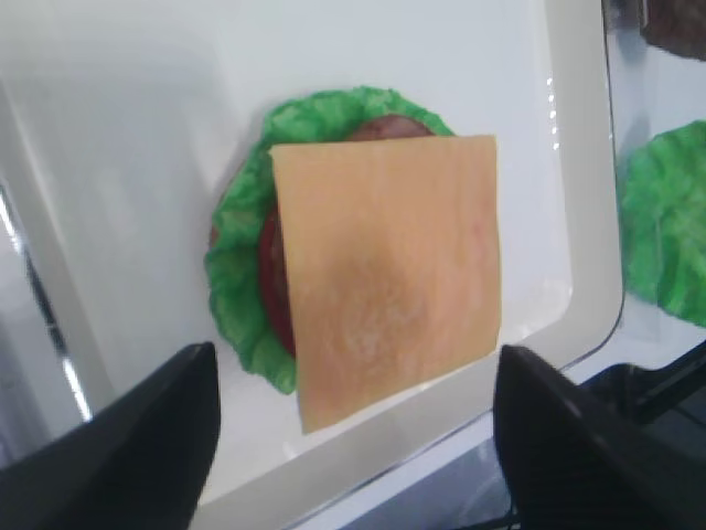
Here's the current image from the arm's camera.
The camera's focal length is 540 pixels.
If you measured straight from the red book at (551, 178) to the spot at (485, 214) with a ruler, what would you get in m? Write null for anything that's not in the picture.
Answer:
null
What's the as-the-crow-flies distance from the spot at (296, 421) to the cheese at (386, 277) in m? Write null for anything that's not in the picture.
Answer:
~0.087 m.
how far away is the tray at (122, 366) from the camera in this shot
Use m. Write null for anything that's not in the picture.
Answer:
~0.181 m.
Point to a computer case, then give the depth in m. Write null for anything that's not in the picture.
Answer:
null
